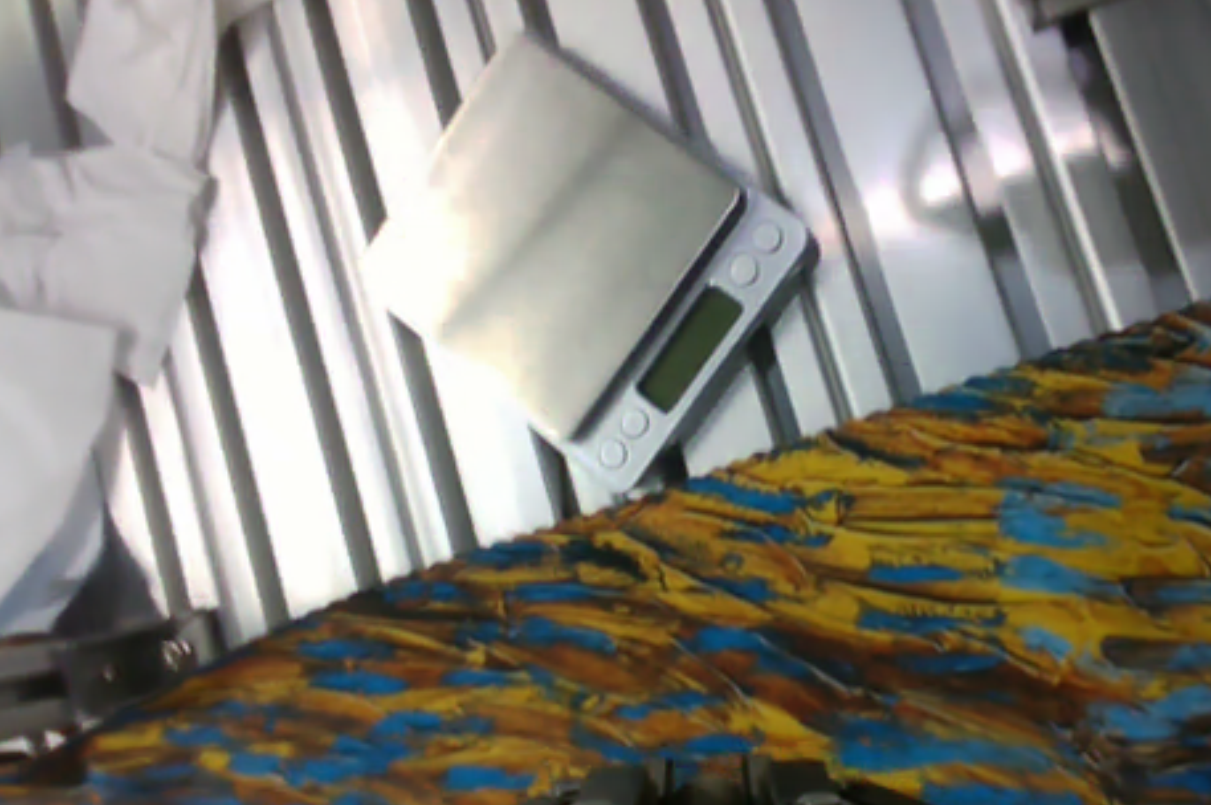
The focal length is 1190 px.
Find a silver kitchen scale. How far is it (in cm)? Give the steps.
Location: (586, 260)
Edge pixels: (498, 383), (668, 136)
Apparent size = √((668 − 498)² + (383 − 136)²) = 300 px
Physical size ≈ 9.5 cm
Depth = focal length × physical size ÷ apparent size = 1190 × 9.5 ÷ 300 = 37.7 cm
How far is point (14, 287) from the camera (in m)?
0.462
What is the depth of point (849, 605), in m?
0.363
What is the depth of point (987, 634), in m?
0.351
